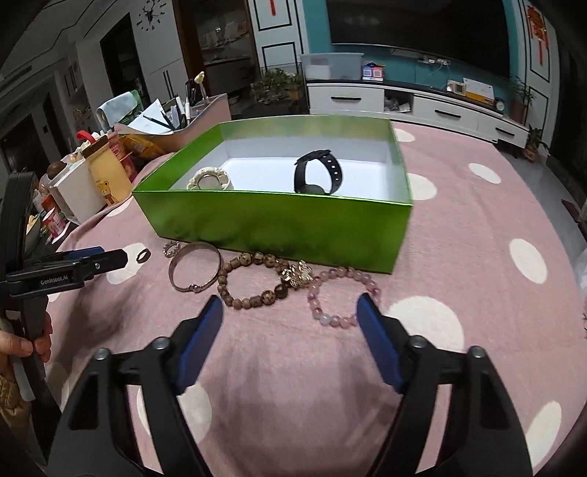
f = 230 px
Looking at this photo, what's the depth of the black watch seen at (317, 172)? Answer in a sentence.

It's roughly 30.8 centimetres from the lens.

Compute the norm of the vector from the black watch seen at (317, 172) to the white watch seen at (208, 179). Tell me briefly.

Just about 15.0 centimetres.

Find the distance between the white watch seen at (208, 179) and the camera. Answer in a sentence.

It's roughly 28.1 centimetres from the lens.

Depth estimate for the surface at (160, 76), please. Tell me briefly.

About 191.6 centimetres from the camera.

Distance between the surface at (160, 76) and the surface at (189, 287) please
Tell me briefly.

~309.2 centimetres

